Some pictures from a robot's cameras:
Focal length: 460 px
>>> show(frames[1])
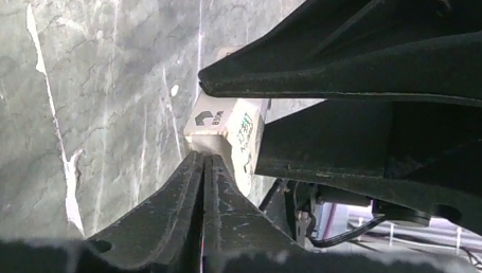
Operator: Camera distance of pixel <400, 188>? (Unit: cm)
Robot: 15.4 cm
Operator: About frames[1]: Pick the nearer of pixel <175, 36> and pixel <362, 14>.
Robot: Pixel <362, 14>
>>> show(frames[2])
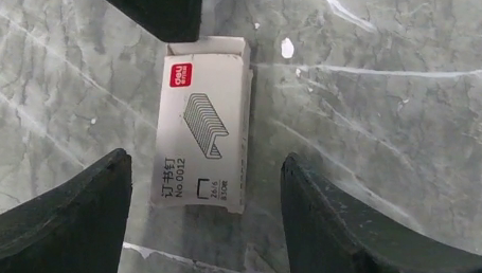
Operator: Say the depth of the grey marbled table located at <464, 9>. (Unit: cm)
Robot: 16.6 cm
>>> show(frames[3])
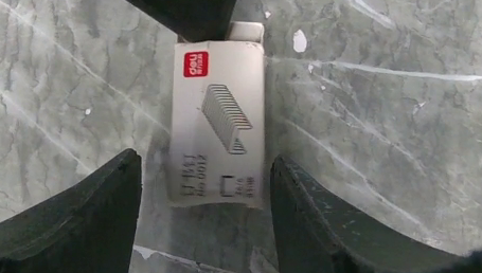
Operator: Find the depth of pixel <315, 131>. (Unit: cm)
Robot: 16.1 cm
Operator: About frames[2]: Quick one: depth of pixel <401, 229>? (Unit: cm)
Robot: 8.8 cm
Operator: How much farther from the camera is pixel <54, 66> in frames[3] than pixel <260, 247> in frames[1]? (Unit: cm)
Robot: 9.2 cm
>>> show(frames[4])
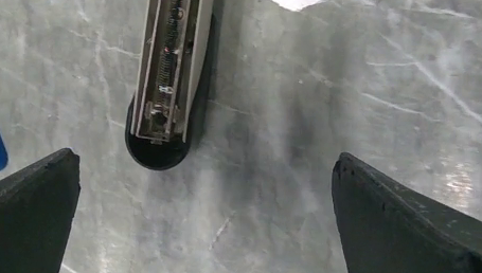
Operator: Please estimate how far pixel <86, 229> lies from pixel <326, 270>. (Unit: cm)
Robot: 11.0 cm
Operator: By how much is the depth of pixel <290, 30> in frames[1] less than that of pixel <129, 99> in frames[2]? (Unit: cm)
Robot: 2.4 cm
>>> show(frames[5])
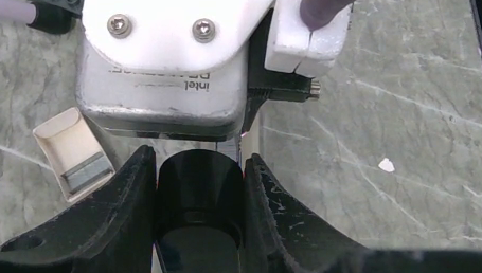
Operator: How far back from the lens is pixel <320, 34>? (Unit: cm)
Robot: 8.8 cm
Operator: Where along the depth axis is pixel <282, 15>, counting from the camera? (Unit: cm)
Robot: 8.8 cm
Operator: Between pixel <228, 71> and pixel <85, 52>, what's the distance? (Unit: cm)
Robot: 3.5 cm
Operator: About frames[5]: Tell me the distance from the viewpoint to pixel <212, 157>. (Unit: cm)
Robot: 13.2 cm
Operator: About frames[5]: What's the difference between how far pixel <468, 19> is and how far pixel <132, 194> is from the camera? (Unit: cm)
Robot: 21.5 cm
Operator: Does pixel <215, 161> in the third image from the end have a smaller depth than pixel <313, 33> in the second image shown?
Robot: Yes
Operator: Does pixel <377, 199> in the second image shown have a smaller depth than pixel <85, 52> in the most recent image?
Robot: No
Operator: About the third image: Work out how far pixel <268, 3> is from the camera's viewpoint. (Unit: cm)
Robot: 16.5 cm
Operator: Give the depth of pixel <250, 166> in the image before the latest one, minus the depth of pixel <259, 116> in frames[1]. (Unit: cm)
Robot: 3.7 cm
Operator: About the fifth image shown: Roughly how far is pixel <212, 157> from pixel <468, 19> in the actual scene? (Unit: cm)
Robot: 26.5 cm
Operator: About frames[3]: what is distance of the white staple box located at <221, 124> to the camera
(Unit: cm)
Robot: 14.4 cm
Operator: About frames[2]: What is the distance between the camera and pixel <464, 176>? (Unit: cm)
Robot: 15.7 cm
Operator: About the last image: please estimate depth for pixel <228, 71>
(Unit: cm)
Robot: 10.6 cm
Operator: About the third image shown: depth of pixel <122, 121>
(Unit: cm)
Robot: 16.7 cm
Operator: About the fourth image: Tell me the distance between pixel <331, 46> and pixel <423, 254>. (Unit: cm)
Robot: 12.3 cm
